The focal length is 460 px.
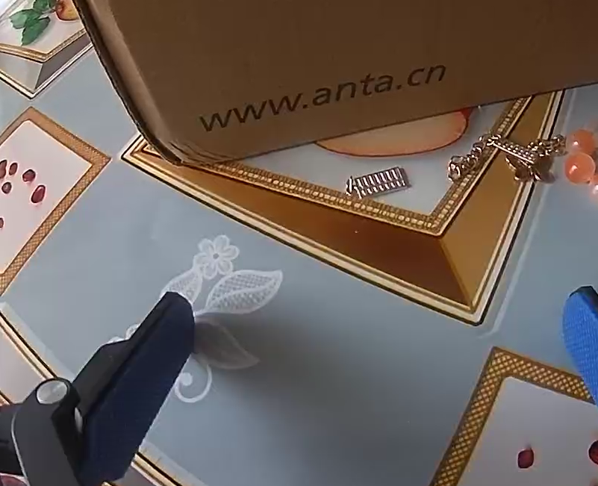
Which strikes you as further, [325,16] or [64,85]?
[64,85]

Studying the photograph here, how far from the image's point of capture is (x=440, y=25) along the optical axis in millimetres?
111

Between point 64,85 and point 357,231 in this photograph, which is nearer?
point 357,231

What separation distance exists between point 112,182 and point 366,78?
96mm

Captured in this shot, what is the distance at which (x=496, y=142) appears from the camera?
5.34 inches

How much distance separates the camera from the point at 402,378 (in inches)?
4.33

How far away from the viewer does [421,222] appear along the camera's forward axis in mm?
130

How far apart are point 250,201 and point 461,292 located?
0.225ft

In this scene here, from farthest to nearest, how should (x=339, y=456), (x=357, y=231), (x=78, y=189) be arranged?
1. (x=78, y=189)
2. (x=357, y=231)
3. (x=339, y=456)

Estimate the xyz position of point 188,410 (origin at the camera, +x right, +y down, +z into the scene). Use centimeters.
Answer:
(-3.0, 4.5, 11.4)

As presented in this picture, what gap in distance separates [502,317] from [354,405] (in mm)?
45

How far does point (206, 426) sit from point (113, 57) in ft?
0.32

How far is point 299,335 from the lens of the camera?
120mm

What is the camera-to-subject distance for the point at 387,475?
0.326 ft

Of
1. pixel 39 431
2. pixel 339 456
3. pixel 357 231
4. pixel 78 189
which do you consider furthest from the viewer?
pixel 78 189

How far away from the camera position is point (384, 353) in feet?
0.37

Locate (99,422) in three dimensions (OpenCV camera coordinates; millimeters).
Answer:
(-37, 33, 74)

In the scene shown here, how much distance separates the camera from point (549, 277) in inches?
4.49

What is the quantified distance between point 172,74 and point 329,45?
0.142 ft

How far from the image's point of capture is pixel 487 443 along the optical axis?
9.8cm

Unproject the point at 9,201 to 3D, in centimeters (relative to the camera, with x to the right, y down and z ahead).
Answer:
(-11.9, -1.1, 15.9)

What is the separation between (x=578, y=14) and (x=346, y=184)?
0.09 meters

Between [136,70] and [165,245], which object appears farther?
[165,245]
